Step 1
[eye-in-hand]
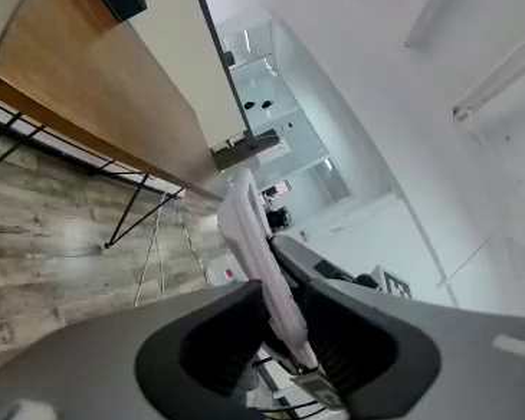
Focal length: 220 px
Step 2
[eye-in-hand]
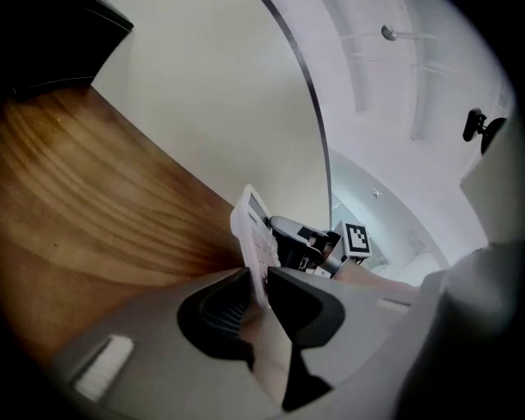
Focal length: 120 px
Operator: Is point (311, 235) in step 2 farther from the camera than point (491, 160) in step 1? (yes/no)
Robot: no
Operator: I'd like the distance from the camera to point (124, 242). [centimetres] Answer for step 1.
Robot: 130 cm
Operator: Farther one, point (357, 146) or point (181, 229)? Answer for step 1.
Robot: point (357, 146)
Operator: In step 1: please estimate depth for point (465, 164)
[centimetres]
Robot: 197 cm
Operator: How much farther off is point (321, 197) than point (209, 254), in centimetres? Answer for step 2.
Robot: 26 cm
